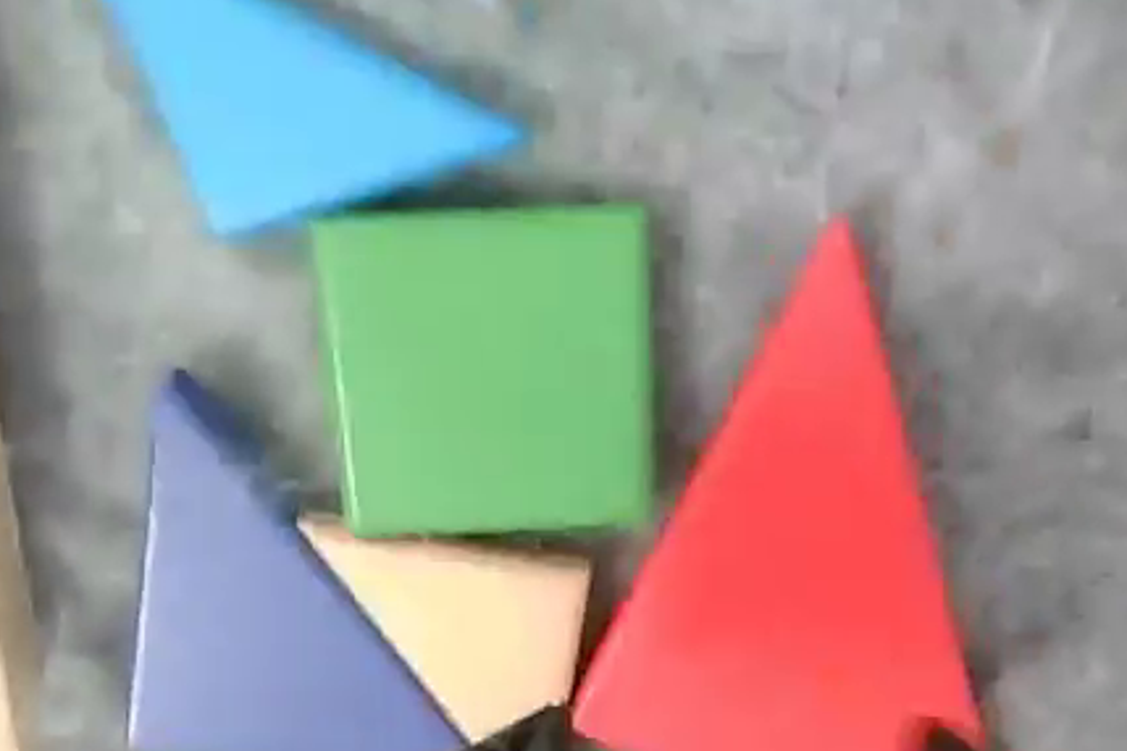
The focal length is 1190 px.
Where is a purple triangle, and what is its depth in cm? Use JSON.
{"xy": [227, 636], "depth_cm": 13.9}
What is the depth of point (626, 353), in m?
0.127
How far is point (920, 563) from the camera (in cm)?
13.4
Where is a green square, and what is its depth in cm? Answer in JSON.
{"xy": [489, 368], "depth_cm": 12.9}
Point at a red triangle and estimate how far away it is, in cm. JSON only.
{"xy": [792, 589], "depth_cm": 13.5}
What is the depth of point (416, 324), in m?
0.127
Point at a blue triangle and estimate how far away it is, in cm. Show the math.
Pixel: (279, 103)
Opposite edges: (203, 210), (310, 14)
Size in the image = √((310 - 203)² + (210 - 14)²) = 223 px
Actual size ≈ 2.2 cm
Depth = focal length · actual size / size in the image = 1190 · 2.2 / 223 = 11.7 cm
